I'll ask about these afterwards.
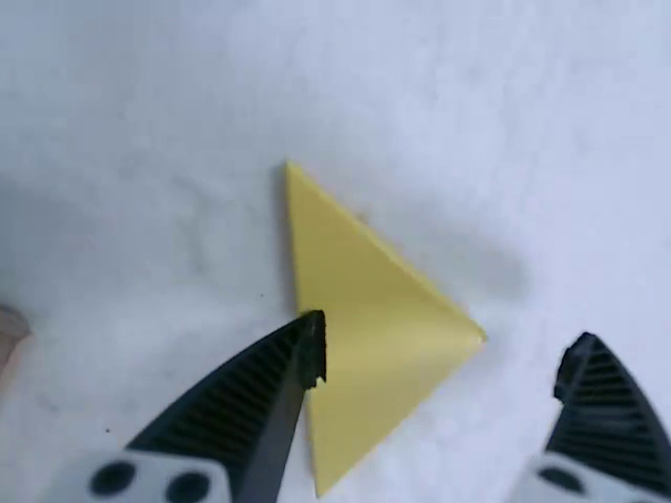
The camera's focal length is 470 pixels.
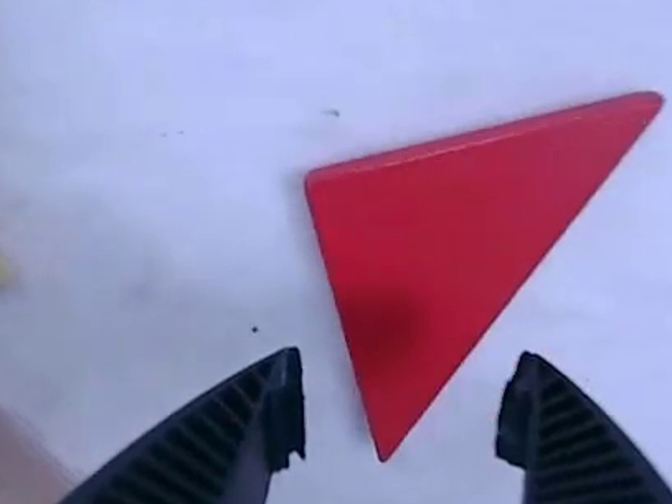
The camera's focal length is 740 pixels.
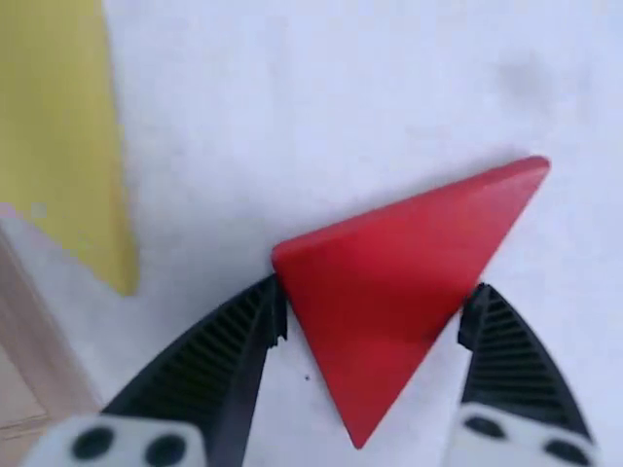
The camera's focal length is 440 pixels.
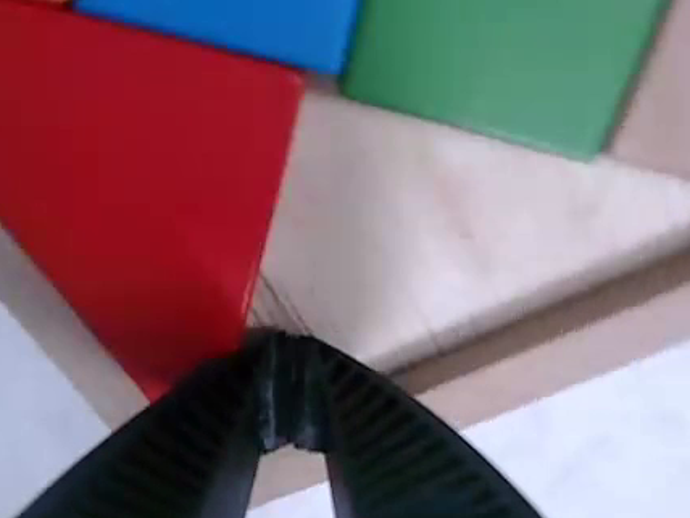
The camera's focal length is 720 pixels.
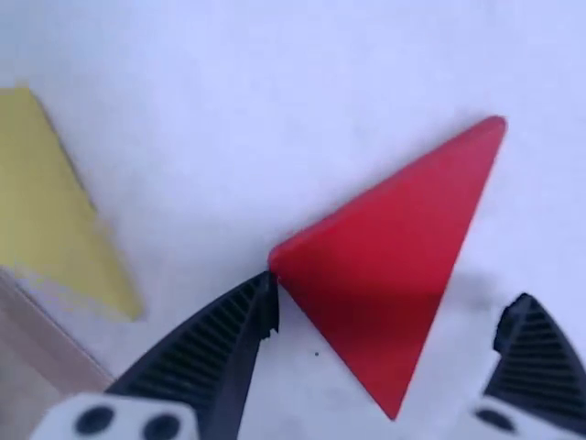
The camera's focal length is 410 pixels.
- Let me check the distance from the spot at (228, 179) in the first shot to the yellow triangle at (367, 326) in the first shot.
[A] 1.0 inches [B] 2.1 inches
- B
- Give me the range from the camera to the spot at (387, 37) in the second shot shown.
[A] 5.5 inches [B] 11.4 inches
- A
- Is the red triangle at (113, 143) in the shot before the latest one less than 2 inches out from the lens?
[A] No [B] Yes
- A
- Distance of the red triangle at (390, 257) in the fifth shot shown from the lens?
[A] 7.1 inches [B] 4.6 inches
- B
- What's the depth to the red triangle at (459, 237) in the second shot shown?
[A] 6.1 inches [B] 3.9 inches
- A
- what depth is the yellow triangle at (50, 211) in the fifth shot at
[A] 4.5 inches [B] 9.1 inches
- A
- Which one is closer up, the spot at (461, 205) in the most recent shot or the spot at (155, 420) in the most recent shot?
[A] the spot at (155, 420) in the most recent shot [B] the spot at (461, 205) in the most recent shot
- A
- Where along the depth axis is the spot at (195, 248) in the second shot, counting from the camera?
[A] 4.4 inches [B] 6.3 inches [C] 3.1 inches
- B
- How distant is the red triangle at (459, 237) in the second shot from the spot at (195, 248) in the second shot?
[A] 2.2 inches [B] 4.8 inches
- A
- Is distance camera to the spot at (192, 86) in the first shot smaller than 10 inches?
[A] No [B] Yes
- B
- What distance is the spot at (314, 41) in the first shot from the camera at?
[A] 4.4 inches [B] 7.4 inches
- A
